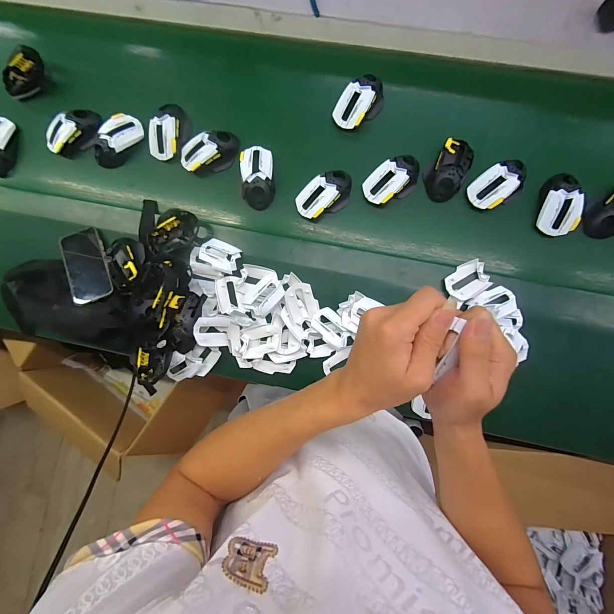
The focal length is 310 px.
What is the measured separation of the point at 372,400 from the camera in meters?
0.254

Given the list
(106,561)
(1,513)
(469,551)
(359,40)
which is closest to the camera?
(106,561)

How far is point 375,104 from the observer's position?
601 millimetres

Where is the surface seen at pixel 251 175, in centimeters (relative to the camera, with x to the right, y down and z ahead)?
(-10.7, -25.4, 59.1)

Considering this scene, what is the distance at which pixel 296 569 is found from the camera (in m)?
0.223

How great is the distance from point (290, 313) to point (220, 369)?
18.5cm

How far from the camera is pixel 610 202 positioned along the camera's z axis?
0.553m

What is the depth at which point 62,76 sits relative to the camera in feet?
2.132

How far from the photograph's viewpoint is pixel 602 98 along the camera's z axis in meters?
0.568

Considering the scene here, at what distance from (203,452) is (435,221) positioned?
0.555 m

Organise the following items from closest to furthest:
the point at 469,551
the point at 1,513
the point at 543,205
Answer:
the point at 469,551, the point at 543,205, the point at 1,513

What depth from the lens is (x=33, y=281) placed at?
0.614 meters

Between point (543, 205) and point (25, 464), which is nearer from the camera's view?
point (543, 205)

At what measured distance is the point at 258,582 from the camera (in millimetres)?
207

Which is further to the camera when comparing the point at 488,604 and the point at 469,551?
the point at 469,551

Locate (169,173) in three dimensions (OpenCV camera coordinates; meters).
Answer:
(-0.282, -0.274, 0.629)

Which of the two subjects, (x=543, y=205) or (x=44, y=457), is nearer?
(x=543, y=205)

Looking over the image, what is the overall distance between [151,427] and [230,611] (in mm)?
658

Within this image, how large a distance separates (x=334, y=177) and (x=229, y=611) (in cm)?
59.5

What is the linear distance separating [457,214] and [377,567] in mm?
575

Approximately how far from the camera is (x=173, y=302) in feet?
1.979

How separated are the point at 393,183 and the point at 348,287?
21.1cm

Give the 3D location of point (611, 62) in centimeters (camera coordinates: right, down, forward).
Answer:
(58.3, -46.8, 58.7)
